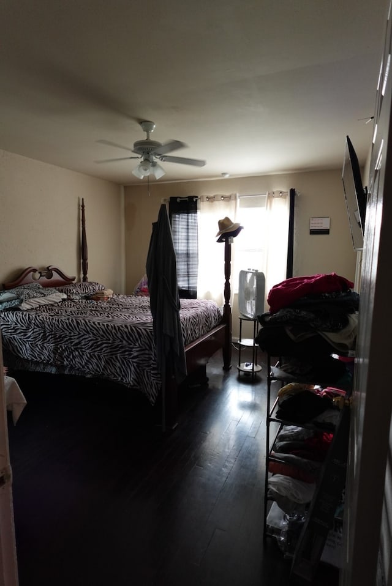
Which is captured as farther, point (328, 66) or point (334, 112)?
point (334, 112)

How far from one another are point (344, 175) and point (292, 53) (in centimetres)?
75

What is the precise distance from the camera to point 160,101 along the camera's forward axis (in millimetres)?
2457

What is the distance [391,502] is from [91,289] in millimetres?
4545

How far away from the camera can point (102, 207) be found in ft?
17.9

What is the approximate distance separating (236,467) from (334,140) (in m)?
3.18

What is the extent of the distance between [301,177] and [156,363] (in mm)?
3534

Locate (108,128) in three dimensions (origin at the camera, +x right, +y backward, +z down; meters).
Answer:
(-0.82, -3.00, -1.53)

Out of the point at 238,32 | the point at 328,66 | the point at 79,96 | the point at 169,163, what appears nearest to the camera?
the point at 238,32

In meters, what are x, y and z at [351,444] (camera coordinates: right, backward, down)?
(0.38, -0.80, 0.37)

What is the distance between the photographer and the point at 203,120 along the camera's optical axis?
2.82 m

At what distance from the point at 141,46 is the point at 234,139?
66.9 inches

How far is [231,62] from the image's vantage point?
6.37 ft

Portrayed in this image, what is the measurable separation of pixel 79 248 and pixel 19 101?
107 inches

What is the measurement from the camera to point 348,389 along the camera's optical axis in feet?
4.63

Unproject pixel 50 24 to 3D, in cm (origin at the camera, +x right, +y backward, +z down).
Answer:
(-74, -164, -136)

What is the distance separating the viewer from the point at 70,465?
2195 mm

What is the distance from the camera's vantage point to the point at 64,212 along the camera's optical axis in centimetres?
473

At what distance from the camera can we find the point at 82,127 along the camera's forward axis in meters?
3.01

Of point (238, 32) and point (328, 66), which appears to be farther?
point (328, 66)

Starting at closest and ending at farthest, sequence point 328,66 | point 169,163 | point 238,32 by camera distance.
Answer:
point 238,32
point 328,66
point 169,163

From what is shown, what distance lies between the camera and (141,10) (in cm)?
153

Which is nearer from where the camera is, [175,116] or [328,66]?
[328,66]
